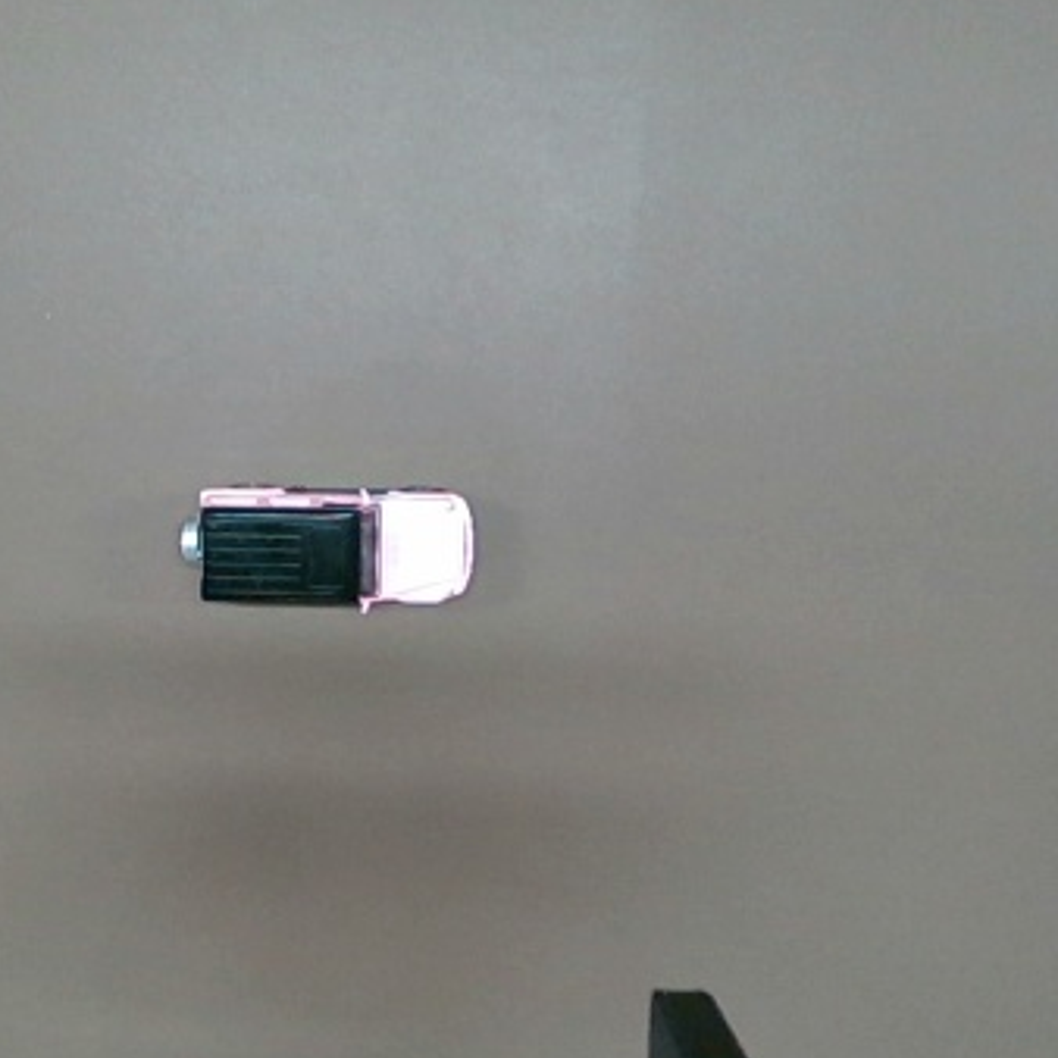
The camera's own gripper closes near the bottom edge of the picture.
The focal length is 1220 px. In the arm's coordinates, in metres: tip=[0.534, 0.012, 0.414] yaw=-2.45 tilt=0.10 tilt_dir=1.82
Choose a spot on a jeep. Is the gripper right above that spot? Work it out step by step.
Jeep: at (333, 549)
Spot straight below the gripper: (386, 544)
Gap right in the picture ≈ -0.023 m
Gap up in the picture ≈ 0.001 m
Picture right, in the arm's axes = (cos(yaw), sin(yaw)) = (cos(-2.45), sin(-2.45)) = (-0.770, -0.638)
Picture up, in the arm's axes = (-sin(yaw), cos(yaw)) = (0.638, -0.770)
Move = gap right × picture right + gap up × picture up = -0.023 × (-0.770, -0.638) + 0.001 × (0.638, -0.770) = (0.018, 0.014) m
New position = tip + move = (0.534, 0.012) + (0.018, 0.014) = (0.552, 0.026) m
Length of the move = √(0.018² + 0.014²) = 0.023 m
Lined up (within 0.02 m)? 0.023 ≥ 0.02, so no
